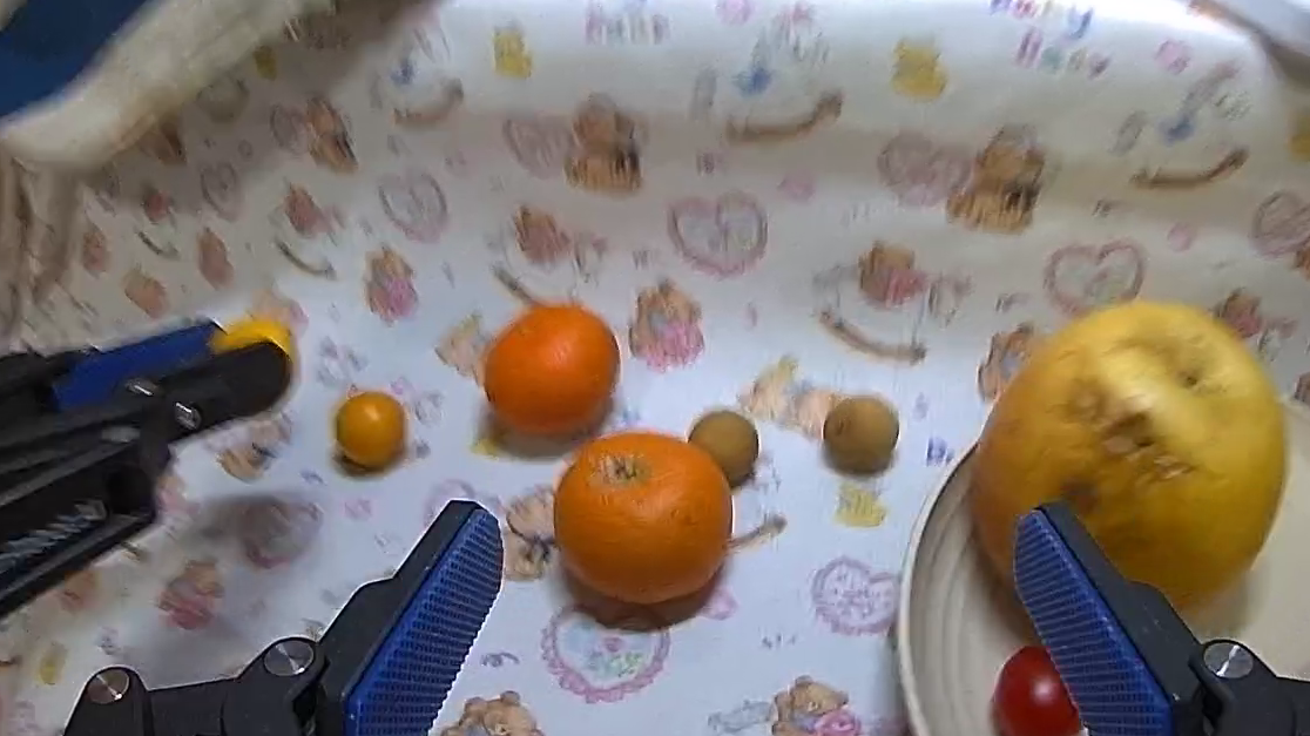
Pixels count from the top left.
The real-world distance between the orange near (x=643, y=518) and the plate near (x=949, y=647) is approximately 9 centimetres.
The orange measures 5 centimetres across.
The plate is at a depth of 17 centimetres.
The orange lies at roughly 18 centimetres from the camera.
